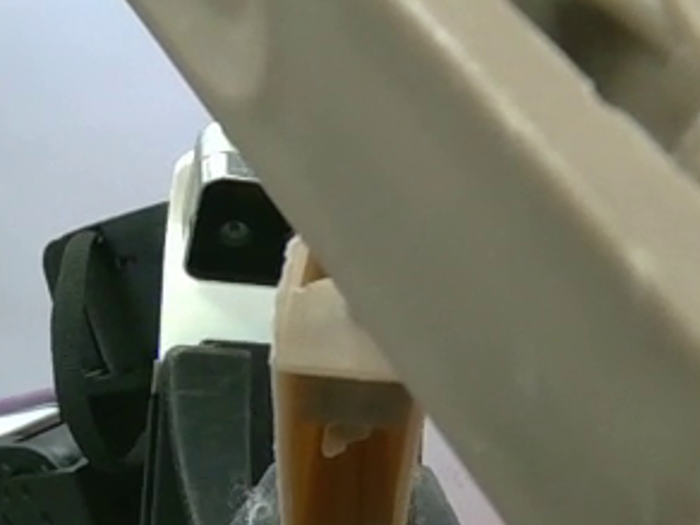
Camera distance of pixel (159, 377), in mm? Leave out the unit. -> 281
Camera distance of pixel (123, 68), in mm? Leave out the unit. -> 736
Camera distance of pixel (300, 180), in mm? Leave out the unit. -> 81
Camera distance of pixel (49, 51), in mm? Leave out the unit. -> 743
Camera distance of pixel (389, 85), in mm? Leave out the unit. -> 71
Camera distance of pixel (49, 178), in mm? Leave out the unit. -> 763
